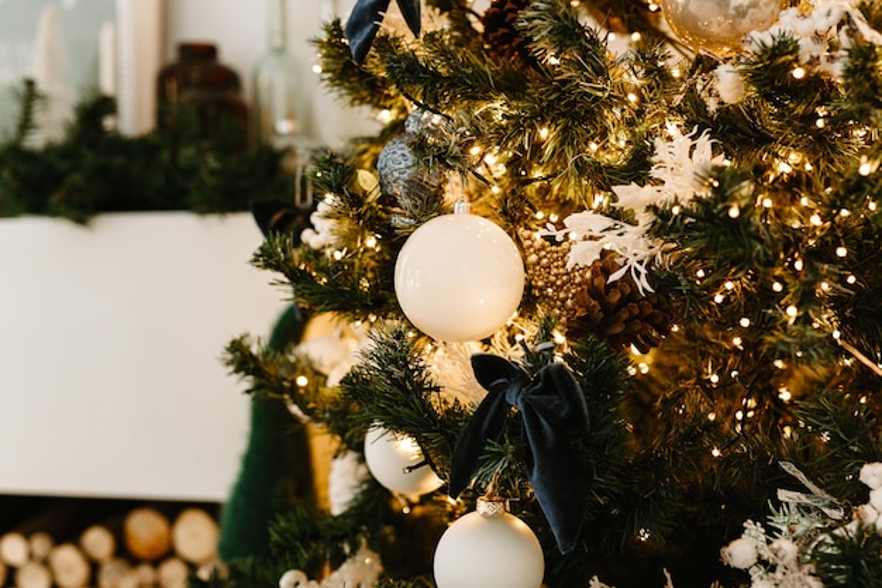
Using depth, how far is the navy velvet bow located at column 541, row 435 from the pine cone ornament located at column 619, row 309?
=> About 13.6 cm apart.
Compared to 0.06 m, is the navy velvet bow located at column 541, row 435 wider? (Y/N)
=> Y
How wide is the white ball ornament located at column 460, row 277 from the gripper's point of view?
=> My estimate is 9.1 cm.
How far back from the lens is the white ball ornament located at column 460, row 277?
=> Roughly 91.4 cm from the viewpoint.
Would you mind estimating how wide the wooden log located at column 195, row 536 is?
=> Probably around 7.0 cm.
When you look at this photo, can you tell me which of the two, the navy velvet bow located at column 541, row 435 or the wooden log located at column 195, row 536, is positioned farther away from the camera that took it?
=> Probably the wooden log.
